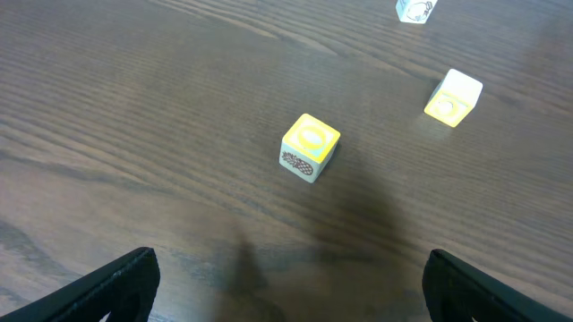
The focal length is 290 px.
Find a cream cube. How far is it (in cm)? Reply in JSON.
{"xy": [418, 16], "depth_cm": 31.7}
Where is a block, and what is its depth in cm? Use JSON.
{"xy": [311, 138], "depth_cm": 19.2}
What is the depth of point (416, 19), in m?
0.32
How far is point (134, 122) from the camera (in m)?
0.22
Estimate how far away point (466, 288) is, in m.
0.07
